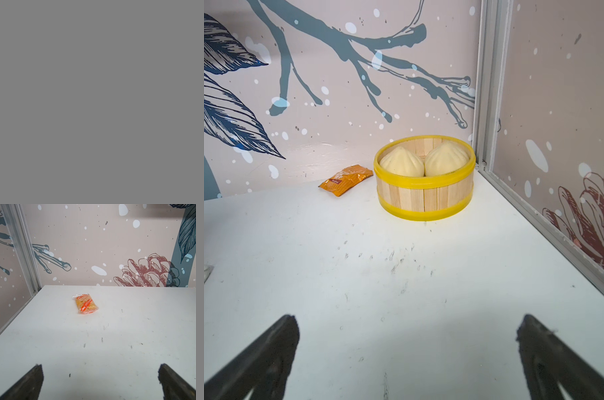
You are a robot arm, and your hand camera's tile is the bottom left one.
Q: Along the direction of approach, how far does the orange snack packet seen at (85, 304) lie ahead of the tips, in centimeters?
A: Estimated 23 cm.
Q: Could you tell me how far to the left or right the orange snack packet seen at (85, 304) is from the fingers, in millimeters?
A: Looks like 37 mm to the left.
